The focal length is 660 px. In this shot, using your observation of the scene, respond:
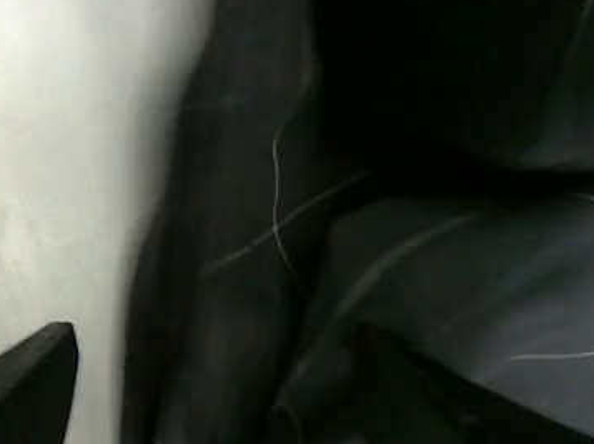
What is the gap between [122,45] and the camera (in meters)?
0.25

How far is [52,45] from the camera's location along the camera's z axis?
0.798ft

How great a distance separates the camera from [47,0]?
24.2cm

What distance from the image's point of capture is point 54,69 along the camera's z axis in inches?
9.60

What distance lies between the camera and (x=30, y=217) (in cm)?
24.6

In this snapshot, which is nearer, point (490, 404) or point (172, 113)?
point (490, 404)

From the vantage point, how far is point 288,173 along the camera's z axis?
0.745 feet

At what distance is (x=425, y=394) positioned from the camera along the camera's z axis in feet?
0.34

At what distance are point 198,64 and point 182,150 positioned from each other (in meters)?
0.03

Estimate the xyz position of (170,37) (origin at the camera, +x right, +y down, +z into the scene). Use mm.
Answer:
(-49, -71, 251)

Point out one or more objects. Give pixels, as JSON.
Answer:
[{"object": "crumpled dark checked cloth", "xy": [485, 280]}]

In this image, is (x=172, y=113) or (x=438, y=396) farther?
(x=172, y=113)

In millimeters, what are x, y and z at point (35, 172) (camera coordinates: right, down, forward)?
(-101, -20, 245)

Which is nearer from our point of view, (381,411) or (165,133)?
(381,411)

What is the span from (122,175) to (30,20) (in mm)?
68

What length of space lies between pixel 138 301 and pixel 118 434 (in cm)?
5.6

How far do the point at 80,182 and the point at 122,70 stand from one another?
0.05m

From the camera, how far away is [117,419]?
0.26 meters
